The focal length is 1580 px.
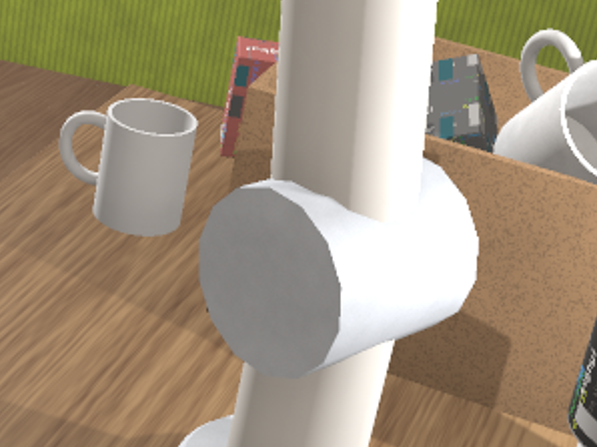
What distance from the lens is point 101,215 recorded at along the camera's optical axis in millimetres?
1189

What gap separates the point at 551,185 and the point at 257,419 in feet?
0.87

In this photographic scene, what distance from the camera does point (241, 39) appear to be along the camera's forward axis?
1343 mm

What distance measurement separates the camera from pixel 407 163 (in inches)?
30.84

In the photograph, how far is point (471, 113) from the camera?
1.04 meters

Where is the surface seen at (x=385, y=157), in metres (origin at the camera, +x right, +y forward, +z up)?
(0.042, 0.772, 0.032)

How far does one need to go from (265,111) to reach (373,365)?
0.26 m

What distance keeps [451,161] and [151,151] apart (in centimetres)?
25.2

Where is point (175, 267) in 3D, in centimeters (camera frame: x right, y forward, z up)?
(-8.9, 115.0, -3.2)

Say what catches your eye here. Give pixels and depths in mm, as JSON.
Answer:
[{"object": "mug", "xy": [137, 163], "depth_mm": 1158}]

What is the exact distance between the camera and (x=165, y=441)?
951mm

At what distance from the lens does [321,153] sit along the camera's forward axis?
2.527 feet

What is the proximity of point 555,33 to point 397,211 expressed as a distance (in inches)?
11.13

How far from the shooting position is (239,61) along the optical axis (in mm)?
1304

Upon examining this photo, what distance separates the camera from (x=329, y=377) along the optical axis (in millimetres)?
814
